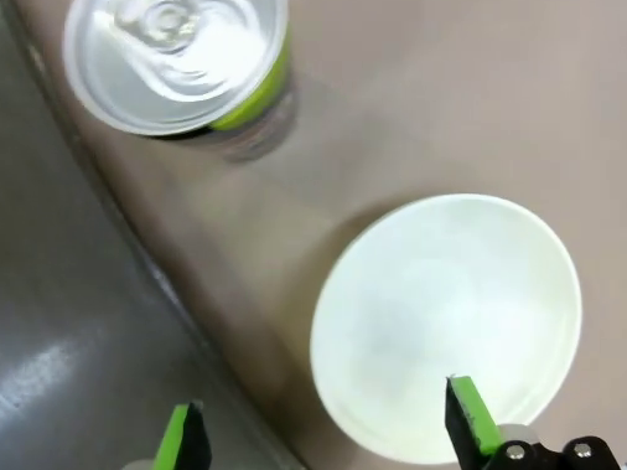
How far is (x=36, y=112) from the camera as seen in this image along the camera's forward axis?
174 mm

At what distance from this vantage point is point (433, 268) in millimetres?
186

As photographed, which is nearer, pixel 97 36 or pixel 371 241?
pixel 97 36

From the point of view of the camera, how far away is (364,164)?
0.193 metres

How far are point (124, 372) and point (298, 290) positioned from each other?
90 millimetres

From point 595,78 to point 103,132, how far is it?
0.254 m

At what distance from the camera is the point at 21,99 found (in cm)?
17.2

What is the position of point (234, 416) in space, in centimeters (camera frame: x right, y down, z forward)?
(-3.7, 8.6, 19.9)

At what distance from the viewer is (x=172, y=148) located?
0.595 feet

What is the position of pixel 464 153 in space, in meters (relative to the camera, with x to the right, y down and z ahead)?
(0.070, -0.038, 0.199)

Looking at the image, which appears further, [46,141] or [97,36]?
[46,141]

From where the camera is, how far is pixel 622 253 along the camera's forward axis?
0.223 metres

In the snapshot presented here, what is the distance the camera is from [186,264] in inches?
7.39

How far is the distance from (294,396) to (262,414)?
18 millimetres

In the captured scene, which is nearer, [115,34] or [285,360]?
[115,34]

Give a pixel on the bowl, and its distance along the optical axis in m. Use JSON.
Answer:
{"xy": [451, 308], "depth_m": 0.189}

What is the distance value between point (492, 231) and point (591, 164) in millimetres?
91

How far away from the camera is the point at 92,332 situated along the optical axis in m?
0.187
